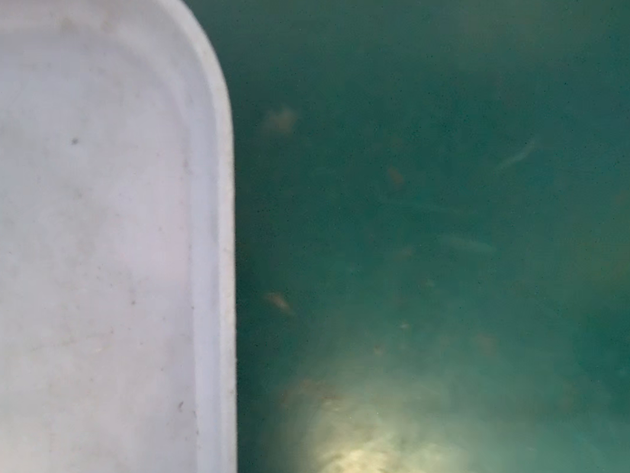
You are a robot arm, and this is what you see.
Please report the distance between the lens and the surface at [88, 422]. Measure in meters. 0.078
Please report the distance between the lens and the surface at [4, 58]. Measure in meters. 0.079
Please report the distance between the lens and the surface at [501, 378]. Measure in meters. 0.105
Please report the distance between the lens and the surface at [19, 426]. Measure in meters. 0.073
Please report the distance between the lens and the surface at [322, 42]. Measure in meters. 0.100
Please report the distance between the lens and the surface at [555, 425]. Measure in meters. 0.107
